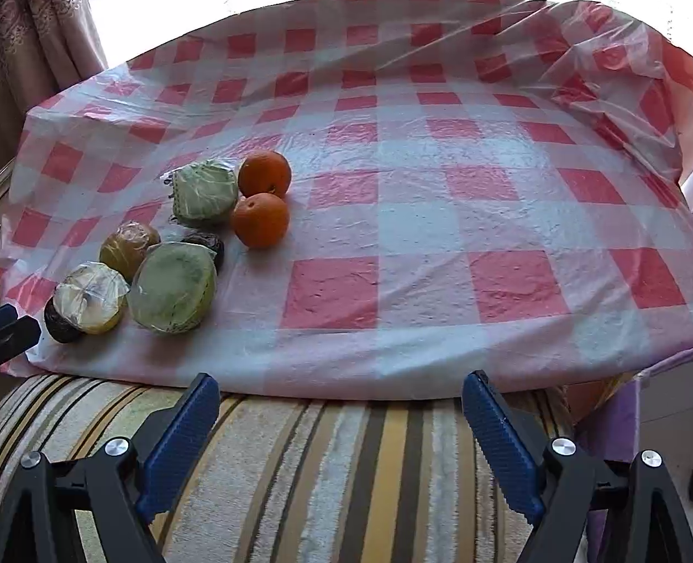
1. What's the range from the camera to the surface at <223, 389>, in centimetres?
Roughly 17 centimeters.
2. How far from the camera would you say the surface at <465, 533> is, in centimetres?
Roughly 10 centimeters.
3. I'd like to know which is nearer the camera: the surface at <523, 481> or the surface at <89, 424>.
The surface at <523, 481>.
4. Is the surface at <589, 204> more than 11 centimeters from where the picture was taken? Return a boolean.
True
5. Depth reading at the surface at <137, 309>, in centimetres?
Roughly 18 centimeters.
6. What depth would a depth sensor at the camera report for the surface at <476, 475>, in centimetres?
Roughly 12 centimeters.
